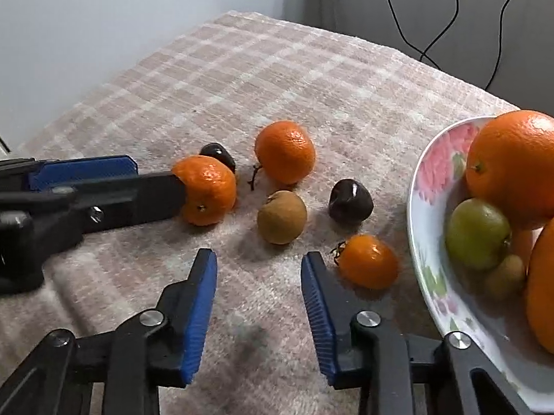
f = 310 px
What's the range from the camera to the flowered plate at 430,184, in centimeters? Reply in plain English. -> The distance from the camera to the flowered plate at 430,184 is 14 cm.
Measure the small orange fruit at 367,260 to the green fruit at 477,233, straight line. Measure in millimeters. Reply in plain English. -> The real-world distance between the small orange fruit at 367,260 and the green fruit at 477,233 is approximately 53 mm.
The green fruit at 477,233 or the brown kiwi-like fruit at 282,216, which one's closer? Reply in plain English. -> Of the two, the brown kiwi-like fruit at 282,216 and the green fruit at 477,233, the one nearest the camera is the green fruit.
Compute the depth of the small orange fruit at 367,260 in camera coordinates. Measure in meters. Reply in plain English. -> Measured from the camera, the small orange fruit at 367,260 is 0.13 m away.
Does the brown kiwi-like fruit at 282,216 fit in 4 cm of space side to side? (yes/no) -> Yes.
